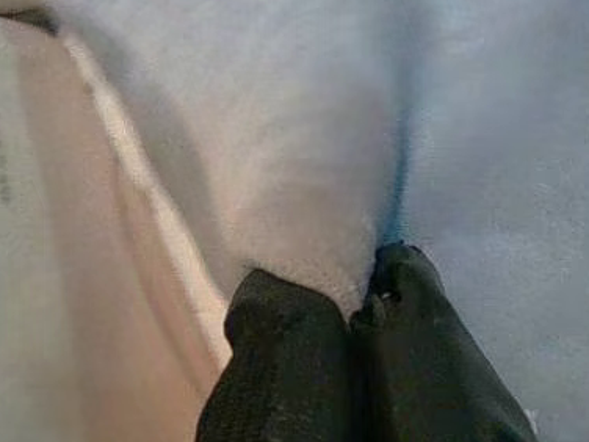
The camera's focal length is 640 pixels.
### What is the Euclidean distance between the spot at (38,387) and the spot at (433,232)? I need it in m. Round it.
0.26

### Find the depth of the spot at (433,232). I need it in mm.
106

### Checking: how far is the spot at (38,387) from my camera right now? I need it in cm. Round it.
30

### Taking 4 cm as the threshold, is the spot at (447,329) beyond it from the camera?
Yes

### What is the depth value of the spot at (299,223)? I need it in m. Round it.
0.08

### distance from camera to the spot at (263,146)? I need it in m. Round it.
0.10

